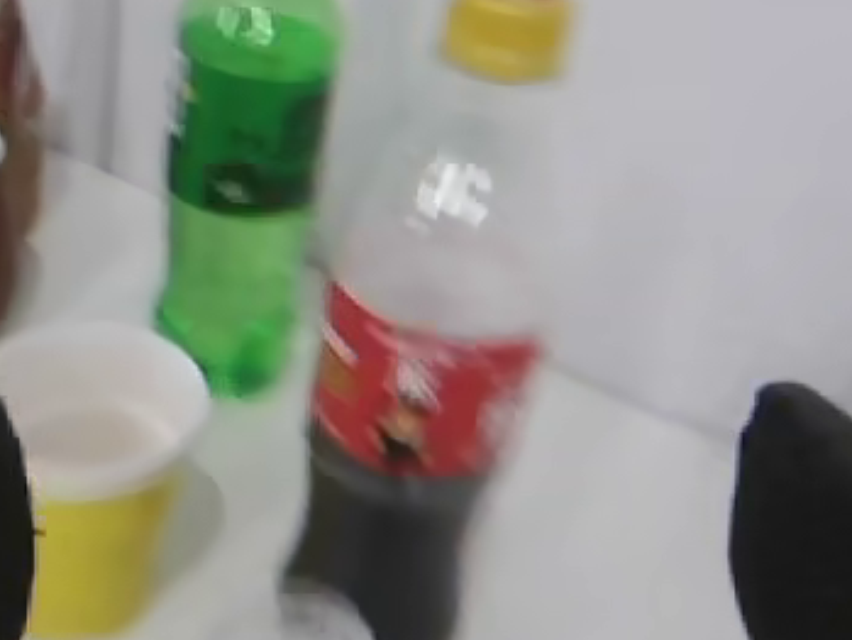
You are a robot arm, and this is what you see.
Query: Which way is the bottle at pixel x=259, y=13 from the fingertips, left or right, and how far? Answer in a sentence.
Result: The left-right offset of the bottle at pixel x=259, y=13 with respect to the end effector is 40 mm left.
Query: How far does the camera sit from the bottle at pixel x=259, y=13? Answer in a sentence.
Result: The bottle at pixel x=259, y=13 appears at a camera distance of 418 mm.
